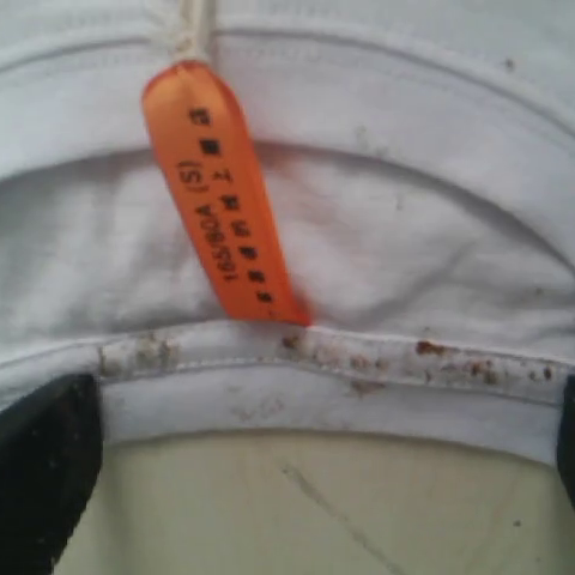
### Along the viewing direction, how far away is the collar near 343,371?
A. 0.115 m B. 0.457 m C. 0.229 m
A. 0.115 m

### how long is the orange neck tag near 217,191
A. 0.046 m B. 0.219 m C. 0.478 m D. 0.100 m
A. 0.046 m

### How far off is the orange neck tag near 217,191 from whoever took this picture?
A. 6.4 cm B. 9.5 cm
B. 9.5 cm

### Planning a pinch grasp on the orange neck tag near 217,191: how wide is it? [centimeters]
1.4 cm

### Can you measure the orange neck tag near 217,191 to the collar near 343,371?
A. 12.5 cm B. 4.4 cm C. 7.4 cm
B. 4.4 cm

